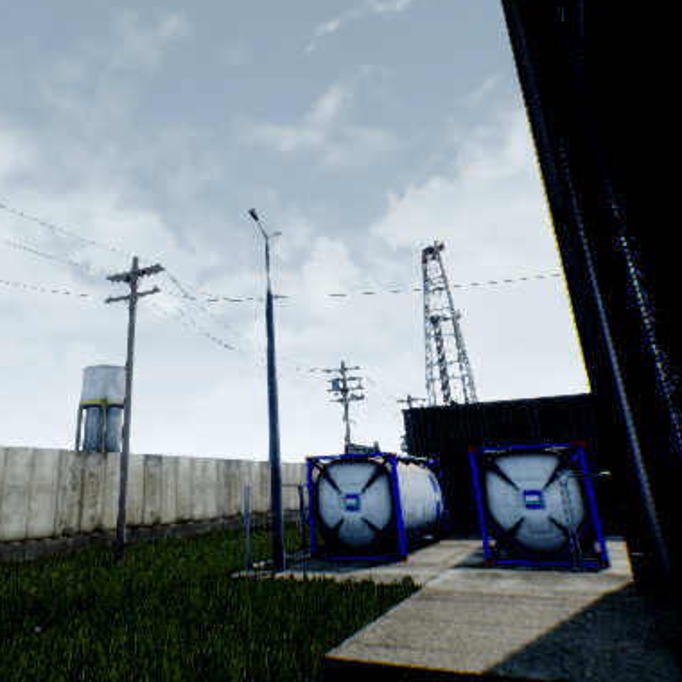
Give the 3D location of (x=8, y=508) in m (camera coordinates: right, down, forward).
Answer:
(-10.92, 5.46, 18.13)

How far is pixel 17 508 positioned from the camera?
1847 cm

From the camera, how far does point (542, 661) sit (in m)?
6.16

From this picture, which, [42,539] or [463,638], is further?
[42,539]

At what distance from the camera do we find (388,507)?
736 inches

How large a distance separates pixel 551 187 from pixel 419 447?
23.5m

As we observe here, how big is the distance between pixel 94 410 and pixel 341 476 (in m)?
35.8

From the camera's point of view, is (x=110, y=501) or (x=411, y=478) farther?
(x=110, y=501)

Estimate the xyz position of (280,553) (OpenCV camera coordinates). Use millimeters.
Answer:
(-1756, 5585, 16153)

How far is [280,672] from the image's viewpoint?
21.9 ft

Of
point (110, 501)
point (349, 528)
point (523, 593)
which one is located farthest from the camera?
point (110, 501)

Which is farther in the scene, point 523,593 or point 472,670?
point 523,593

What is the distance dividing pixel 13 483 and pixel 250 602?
37.7ft

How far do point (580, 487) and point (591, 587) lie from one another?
742 centimetres

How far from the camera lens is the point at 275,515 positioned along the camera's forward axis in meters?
16.3

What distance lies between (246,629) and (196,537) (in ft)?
63.7

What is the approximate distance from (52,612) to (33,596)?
70.2 inches

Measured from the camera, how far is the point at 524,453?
17.8m

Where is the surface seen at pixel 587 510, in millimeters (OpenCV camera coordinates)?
(6273, 4303, 17068)

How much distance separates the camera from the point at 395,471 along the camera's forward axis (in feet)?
61.2

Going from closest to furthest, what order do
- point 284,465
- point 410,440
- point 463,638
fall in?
point 463,638 < point 410,440 < point 284,465

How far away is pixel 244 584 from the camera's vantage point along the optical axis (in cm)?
1295

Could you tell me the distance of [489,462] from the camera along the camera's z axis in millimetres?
17910
